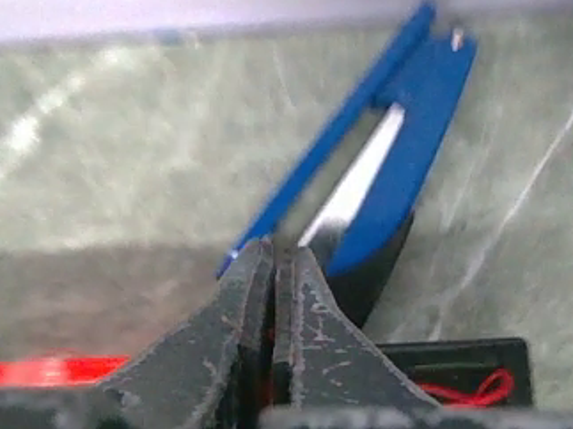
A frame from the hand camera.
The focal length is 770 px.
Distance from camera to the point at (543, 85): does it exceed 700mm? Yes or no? No
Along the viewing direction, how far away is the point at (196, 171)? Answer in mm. 365
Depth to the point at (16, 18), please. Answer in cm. 37.0
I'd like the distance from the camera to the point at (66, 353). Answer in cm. 35.9
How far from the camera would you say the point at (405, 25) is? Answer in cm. 33.2
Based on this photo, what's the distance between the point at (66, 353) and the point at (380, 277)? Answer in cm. 14.9
